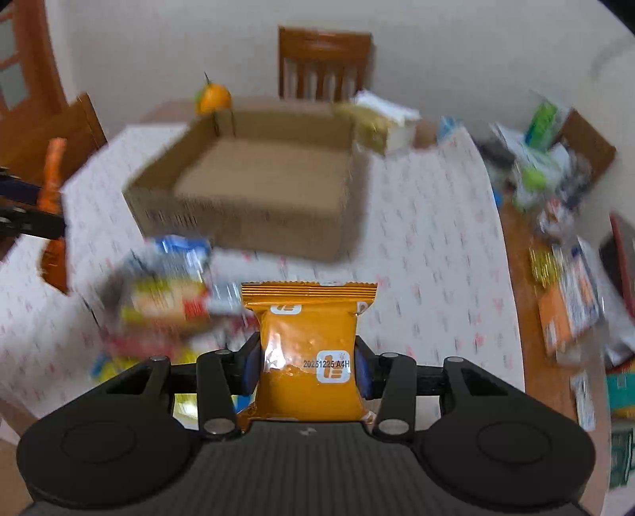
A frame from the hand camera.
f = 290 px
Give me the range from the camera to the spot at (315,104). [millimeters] 615 millimeters.
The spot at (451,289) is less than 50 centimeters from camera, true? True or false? true
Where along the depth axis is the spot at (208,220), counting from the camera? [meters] 0.293 meters.
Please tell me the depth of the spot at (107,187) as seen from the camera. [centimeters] The depth is 41.7 centimeters.
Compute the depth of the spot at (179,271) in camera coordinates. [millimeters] 307 millimeters, roughly.
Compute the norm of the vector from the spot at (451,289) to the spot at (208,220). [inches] Best guess: 11.0 inches.
